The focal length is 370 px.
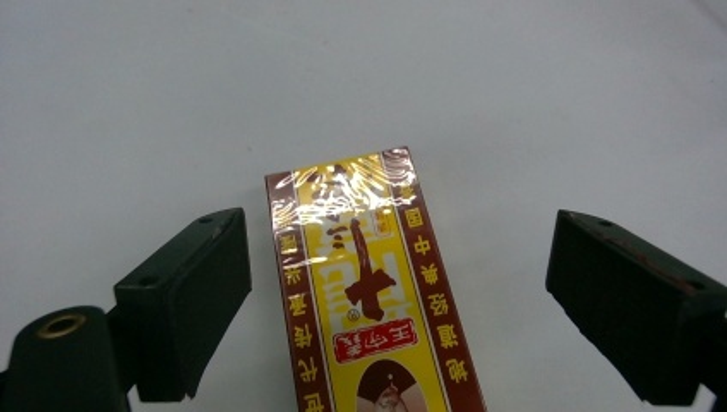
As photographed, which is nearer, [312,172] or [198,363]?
[198,363]

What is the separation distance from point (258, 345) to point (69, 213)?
0.371 ft

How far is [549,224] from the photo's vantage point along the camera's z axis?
0.165 meters

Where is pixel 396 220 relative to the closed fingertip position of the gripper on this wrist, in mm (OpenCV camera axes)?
(3, -2, 29)

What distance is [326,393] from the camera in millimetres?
121

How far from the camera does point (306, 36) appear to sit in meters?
0.205

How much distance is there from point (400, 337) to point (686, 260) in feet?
0.431

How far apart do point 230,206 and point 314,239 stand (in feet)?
0.184

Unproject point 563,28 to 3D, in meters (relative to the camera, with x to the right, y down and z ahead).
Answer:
(0.108, -0.097, 0.201)

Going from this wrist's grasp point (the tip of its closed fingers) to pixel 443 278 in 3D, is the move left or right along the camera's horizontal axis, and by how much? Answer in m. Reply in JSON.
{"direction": "right", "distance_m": 0.019}

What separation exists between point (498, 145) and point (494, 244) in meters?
0.049

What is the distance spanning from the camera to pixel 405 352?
12.5 centimetres

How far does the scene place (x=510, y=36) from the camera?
0.200 metres

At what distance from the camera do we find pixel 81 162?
0.185 metres

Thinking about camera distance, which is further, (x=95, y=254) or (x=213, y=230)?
(x=95, y=254)

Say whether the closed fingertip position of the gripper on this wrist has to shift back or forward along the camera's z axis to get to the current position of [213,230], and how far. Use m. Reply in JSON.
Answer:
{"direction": "back", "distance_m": 0.031}

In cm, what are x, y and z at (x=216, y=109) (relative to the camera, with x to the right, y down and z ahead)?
(-7.6, -5.0, 19.1)

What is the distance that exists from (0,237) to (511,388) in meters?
0.236

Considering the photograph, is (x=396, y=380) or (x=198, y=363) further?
(x=396, y=380)

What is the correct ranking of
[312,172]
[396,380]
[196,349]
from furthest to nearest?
[312,172], [396,380], [196,349]

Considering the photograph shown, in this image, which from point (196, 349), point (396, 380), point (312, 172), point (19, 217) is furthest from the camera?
point (19, 217)

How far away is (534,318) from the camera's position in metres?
0.152

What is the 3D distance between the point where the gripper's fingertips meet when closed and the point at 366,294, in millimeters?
31

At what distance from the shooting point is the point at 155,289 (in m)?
0.062

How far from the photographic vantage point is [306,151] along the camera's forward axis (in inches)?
7.14

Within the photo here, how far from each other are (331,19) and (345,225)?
13.0 cm

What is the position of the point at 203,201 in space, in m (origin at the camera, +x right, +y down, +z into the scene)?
(-0.076, -0.002, 0.175)
